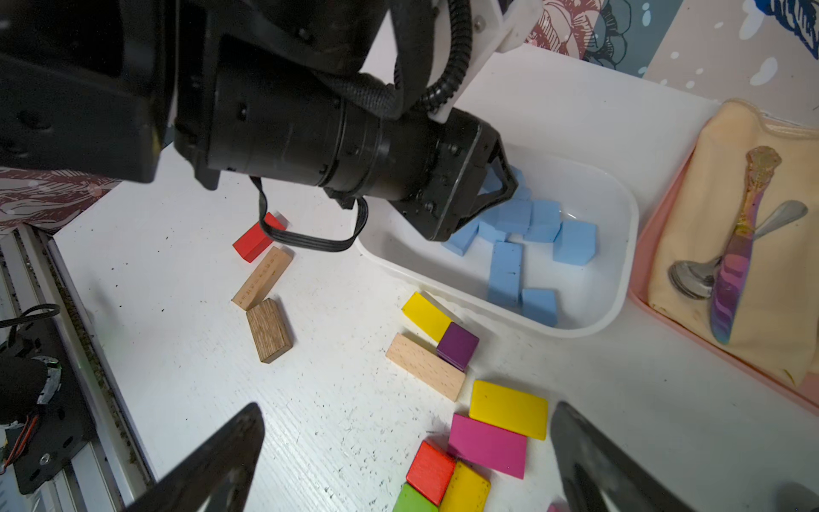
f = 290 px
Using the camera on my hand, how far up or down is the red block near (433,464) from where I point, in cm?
14.8 centimetres down
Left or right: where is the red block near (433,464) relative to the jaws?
right
